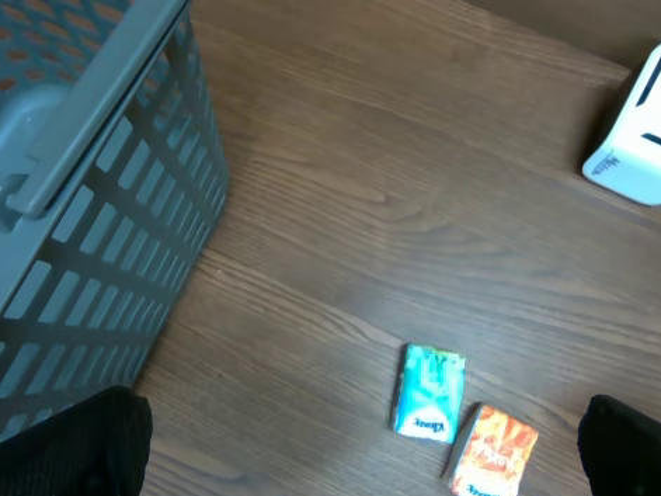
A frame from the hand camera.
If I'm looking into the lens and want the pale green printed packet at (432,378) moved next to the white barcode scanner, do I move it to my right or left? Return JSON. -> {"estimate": "left"}
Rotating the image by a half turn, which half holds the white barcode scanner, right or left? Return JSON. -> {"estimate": "left"}
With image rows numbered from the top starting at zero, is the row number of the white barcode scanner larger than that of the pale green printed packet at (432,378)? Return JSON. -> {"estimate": "no"}
